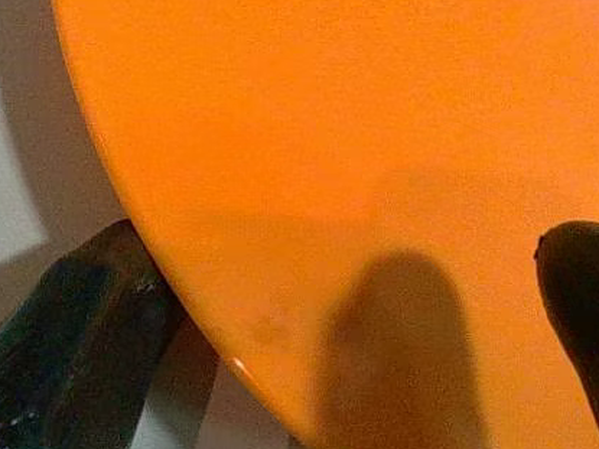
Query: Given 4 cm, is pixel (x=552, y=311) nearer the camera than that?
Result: no
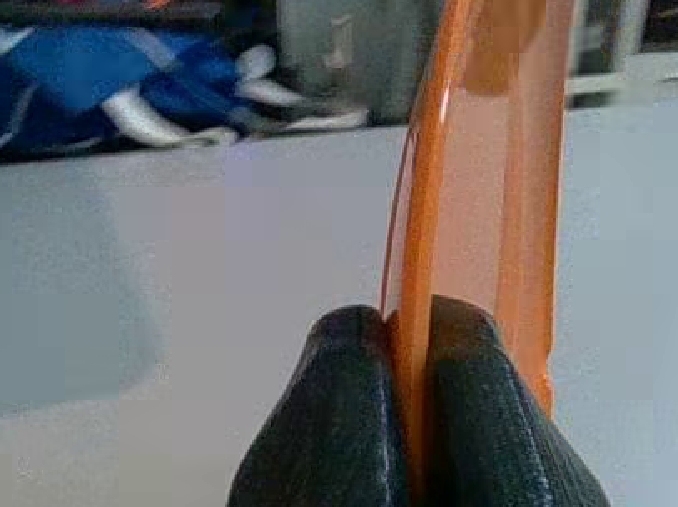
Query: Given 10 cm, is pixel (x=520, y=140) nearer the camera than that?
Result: no
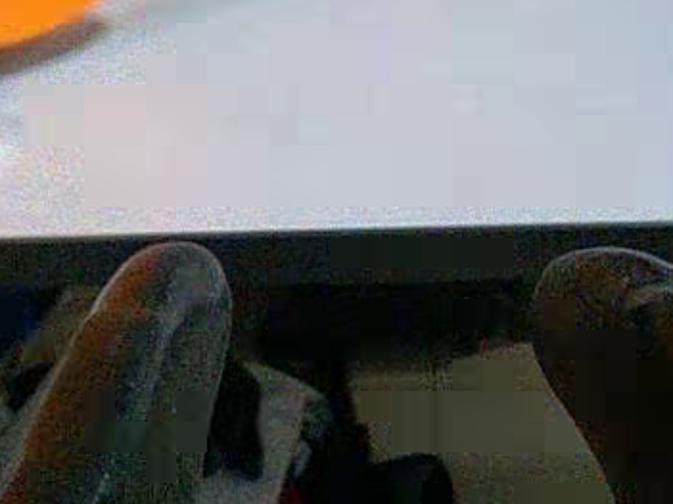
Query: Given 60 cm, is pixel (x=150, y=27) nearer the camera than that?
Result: yes
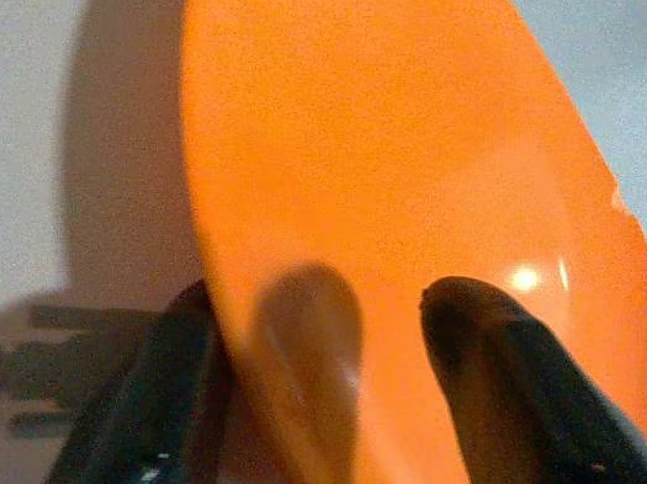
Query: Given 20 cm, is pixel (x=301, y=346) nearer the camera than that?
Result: yes
